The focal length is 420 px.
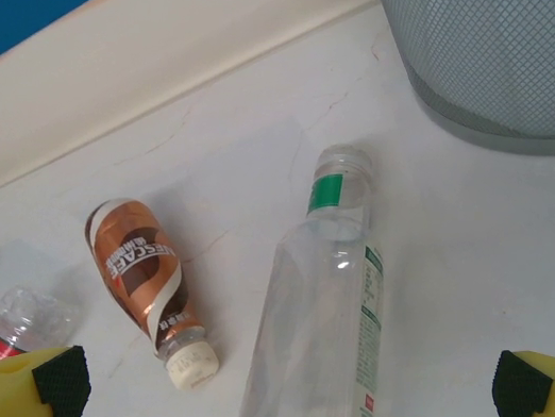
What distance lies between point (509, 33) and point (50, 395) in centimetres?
22.9

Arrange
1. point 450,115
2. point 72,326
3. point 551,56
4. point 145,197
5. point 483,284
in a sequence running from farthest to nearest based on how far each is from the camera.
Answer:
point 145,197, point 72,326, point 450,115, point 483,284, point 551,56

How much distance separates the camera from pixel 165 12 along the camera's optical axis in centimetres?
45.4

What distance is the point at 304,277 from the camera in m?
0.228

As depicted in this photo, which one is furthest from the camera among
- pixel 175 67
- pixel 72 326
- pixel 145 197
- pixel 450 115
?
pixel 175 67

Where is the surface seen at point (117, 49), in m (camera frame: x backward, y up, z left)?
(-0.481, 0.181, 0.182)

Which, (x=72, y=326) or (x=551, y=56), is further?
(x=72, y=326)

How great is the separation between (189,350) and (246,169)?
174mm

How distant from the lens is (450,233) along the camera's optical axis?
267 millimetres

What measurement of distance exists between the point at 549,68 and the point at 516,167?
0.079 metres

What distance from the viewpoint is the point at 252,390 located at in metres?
0.206

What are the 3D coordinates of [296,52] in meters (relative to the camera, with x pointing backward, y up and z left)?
(-0.444, 0.164, -0.020)

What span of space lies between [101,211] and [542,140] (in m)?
0.322

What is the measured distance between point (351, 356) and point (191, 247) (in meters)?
0.202

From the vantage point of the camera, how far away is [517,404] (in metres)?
0.079

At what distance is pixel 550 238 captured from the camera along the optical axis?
23.8 cm

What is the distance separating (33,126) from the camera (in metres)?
0.552

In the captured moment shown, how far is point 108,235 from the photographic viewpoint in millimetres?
325

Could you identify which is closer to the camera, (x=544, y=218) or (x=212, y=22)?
(x=544, y=218)

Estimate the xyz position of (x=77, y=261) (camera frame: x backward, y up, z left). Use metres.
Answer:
(-0.426, -0.054, 0.204)

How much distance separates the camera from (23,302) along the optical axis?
34.0 cm

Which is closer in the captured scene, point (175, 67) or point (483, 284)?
point (483, 284)

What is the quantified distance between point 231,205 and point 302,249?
0.143 meters
